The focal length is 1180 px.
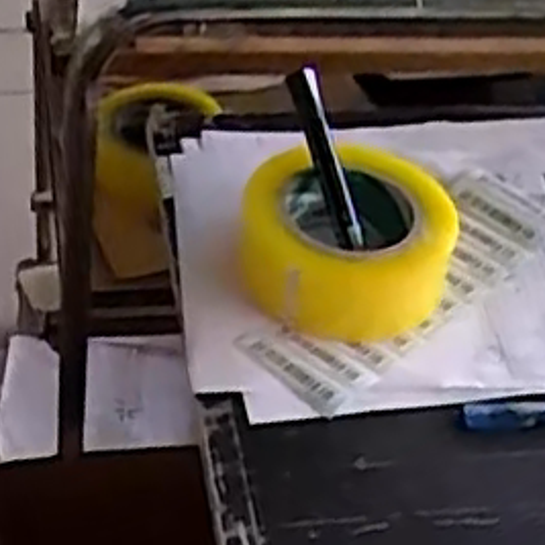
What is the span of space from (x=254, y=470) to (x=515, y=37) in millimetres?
430

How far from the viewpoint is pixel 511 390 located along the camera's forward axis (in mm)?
646

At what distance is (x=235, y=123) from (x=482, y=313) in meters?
0.231

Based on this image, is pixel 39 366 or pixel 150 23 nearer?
pixel 150 23

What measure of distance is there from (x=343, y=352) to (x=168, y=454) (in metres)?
0.420

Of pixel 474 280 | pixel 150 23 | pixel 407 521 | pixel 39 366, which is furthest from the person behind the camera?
pixel 39 366

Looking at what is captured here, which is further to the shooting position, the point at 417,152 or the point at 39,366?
the point at 39,366

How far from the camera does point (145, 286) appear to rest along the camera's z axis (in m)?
0.989

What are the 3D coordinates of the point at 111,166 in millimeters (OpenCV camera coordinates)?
(-149, -98, 1079)

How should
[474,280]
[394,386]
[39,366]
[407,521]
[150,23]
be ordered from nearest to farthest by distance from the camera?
[407,521] < [394,386] < [474,280] < [150,23] < [39,366]

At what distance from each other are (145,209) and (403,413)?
48.8 centimetres

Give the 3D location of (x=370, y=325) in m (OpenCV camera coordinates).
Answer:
(0.055, 0.030, 0.665)

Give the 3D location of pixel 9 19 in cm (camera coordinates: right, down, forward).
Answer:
(-51.2, -49.2, 226.0)

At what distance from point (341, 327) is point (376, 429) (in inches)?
2.69

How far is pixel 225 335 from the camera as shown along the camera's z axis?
0.655 metres

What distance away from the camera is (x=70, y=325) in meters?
0.990

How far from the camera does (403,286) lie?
666 millimetres

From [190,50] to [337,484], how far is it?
1.223ft

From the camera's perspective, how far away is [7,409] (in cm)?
134.9

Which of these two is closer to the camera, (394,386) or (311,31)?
(394,386)

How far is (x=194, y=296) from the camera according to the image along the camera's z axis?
2.212 ft

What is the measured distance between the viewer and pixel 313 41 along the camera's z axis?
2.781 feet

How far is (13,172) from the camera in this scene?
178.8cm
